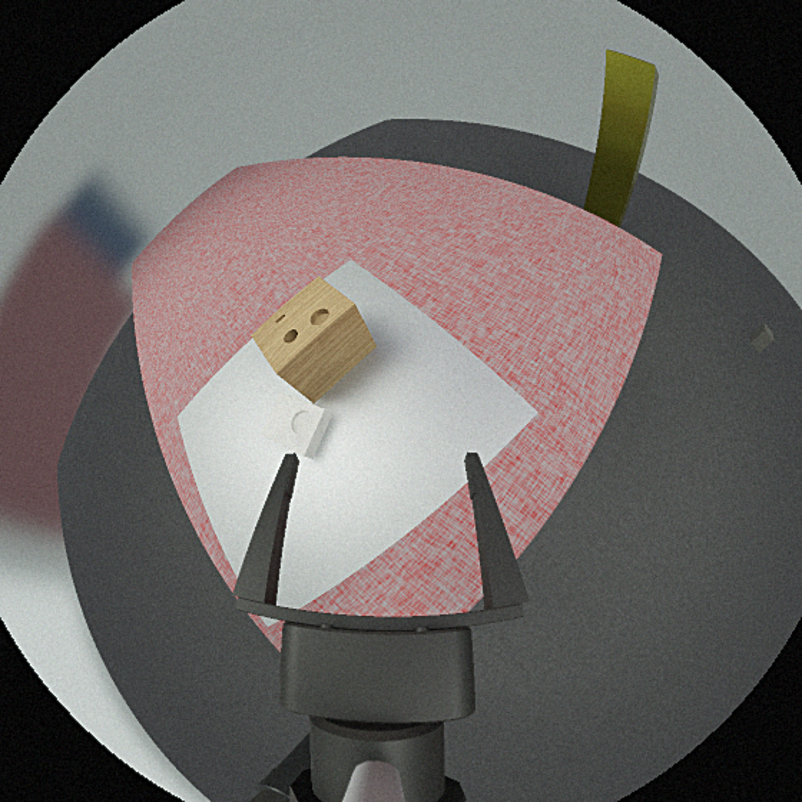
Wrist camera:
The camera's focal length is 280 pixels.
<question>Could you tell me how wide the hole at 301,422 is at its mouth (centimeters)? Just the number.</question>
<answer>3</answer>
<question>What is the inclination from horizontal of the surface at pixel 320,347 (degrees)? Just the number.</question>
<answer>90</answer>
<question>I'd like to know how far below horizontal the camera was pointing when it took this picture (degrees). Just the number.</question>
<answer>66</answer>
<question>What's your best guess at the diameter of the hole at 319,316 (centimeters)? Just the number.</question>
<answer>2</answer>
